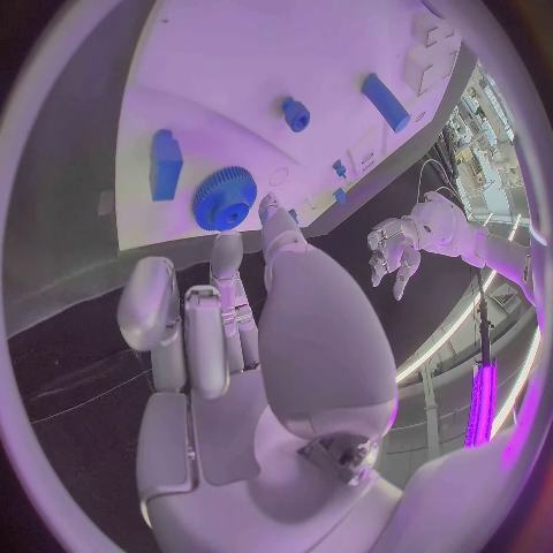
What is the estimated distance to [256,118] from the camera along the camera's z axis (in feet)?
0.242

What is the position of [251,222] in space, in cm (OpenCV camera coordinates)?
(-2.7, -5.9, 20.9)

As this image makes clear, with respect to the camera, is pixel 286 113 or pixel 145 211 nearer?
pixel 286 113

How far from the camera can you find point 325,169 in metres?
0.189

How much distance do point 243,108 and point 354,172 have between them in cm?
26.2

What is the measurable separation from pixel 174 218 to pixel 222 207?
0.154ft

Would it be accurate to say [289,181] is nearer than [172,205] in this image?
No

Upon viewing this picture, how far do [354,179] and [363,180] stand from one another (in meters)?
0.065

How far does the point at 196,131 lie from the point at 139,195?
0.051 m

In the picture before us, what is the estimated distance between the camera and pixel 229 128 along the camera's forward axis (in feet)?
0.255

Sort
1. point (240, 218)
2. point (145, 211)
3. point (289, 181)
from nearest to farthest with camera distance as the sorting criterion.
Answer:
point (145, 211) → point (240, 218) → point (289, 181)

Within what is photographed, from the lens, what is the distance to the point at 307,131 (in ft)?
0.344

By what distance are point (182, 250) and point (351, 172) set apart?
0.296 meters

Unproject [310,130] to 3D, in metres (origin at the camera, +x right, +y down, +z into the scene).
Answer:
(0.033, -0.098, 0.106)

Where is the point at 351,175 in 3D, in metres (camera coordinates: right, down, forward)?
(0.157, -0.157, 0.254)

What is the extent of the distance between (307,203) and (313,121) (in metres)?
0.168

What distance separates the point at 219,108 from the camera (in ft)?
0.192

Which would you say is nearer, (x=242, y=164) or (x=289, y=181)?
(x=242, y=164)

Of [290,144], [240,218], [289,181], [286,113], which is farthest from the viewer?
[289,181]

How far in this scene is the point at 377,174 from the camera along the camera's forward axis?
1.061ft

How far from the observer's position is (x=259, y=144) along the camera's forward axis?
0.335ft

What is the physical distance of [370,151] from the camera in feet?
0.587

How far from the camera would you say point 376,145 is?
17.2 centimetres
